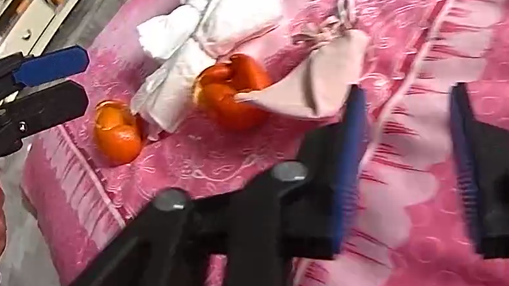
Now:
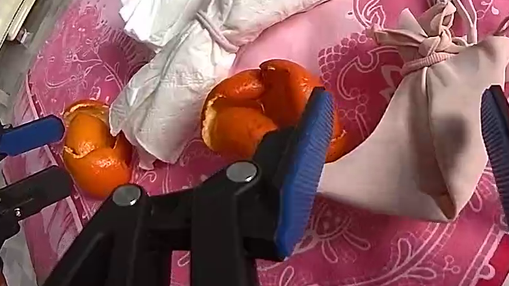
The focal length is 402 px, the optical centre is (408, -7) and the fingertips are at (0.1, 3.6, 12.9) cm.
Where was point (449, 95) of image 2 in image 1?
[323, 60]
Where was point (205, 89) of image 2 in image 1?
[196, 78]
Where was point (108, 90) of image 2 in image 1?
[125, 99]
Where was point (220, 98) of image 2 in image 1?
[204, 76]
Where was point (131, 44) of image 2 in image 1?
[143, 67]
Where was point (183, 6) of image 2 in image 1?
[182, 36]
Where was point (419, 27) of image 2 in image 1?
[314, 30]
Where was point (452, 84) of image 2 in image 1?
[326, 55]
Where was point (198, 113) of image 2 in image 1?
[190, 93]
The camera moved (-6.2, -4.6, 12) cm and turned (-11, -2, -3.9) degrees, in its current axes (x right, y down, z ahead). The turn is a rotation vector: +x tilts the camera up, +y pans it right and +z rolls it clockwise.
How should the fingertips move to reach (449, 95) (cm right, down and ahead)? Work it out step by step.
Match in image 1: (323, 60)
Lens distortion: small
Without the rotation = (323, 60) rotated by (11, 2, 3.9) degrees = (337, -23)
Disparity in y = -23 − 95 = -118 px
Pixels from centre = -23 − (-7) = -16 px
Depth = (focal length × move down − pixels from centre × move ahead) / disparity = (402 × (-4.6) − (-16) × 12) / (-118) = (-1849.2 − (-192)) / (-118) = -1657.2 / (-118) = 14.0 cm
Right of the camera = (x − centre x) × depth / focal length = (449 − 408) × 14.0 / 402 = 1.4 cm
Down from the camera = (y − centre y) × depth / focal length = (95 − (-7)) × 14.0 / 402 = 3.6 cm
From the fingertips = (right, down, depth) − fingertips = (1.4, 3.6, 14.0) − (0.1, 3.6, 12.9) = (1.3, 0.0, 1.1) cm
Between the fingers? maybe
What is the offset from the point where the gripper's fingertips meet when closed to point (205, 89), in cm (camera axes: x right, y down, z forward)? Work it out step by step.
Match in image 1: (196, 78)
Lens distortion: noticeable, but triangulation still works here
Without the rotation = (196, 78) rotated by (11, 2, 3.9) degrees = (215, -15)
Disparity in y = -15 − 89 = -104 px
Pixels from centre = -15 − (-7) = -8 px
Depth = (focal length × move down − pixels from centre × move ahead) / disparity = (402 × (-4.6) − (-8) × 12) / (-104) = (-1849.2 − (-96)) / (-104) = -1753.2 / (-104) = 16.9 cm
Right of the camera ≈ -9.7 cm
Down from the camera ≈ 4.5 cm
From the fingertips = (right, down, depth) − fingertips = (-9.7, 4.5, 16.9) − (0.1, 3.6, 12.9) = (-9.8, 0.9, 4.0) cm
Between the fingers? no
